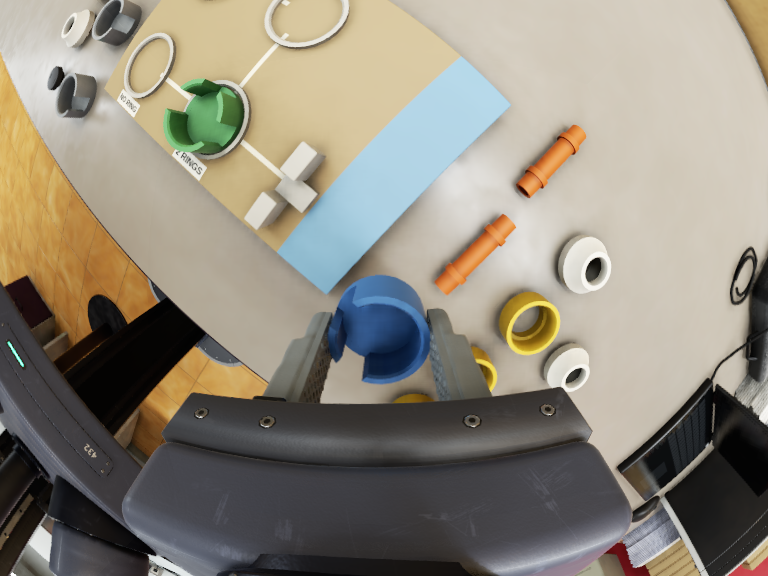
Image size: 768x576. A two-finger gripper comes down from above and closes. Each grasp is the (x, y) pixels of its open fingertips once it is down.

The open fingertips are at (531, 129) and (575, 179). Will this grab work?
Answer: Yes

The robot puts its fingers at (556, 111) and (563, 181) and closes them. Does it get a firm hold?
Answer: Yes

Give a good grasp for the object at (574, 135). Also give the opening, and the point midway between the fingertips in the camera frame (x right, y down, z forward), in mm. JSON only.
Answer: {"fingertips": [[534, 141], [561, 177]], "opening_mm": 37, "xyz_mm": [128, -100, 195]}

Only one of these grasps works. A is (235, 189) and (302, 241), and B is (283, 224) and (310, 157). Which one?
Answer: A

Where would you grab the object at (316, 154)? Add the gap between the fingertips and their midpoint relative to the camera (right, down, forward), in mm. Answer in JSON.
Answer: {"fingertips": [[269, 169], [324, 214]], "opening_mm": 49, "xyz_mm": [-57, -63, 184]}

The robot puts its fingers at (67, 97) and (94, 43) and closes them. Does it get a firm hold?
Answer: No

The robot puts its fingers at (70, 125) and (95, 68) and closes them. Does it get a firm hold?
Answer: Yes

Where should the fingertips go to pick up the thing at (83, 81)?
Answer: [[73, 126], [90, 65]]

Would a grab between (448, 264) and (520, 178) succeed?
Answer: No

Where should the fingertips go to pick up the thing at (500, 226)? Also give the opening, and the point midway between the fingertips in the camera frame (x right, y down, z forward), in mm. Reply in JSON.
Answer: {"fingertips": [[457, 235], [487, 267]], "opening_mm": 36, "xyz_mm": [68, -28, 223]}

